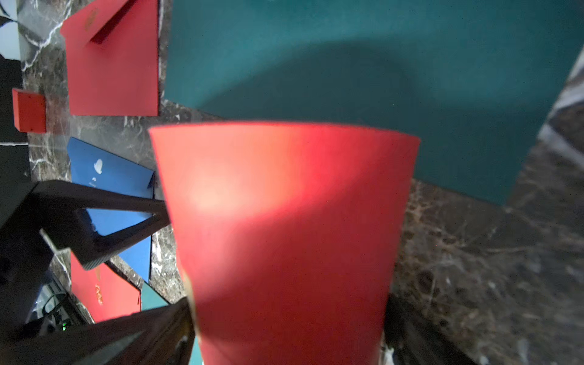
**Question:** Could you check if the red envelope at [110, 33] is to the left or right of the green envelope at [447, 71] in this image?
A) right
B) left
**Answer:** B

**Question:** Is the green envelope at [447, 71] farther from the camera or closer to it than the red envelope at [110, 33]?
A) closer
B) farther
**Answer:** A

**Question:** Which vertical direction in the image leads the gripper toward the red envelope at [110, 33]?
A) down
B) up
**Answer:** B

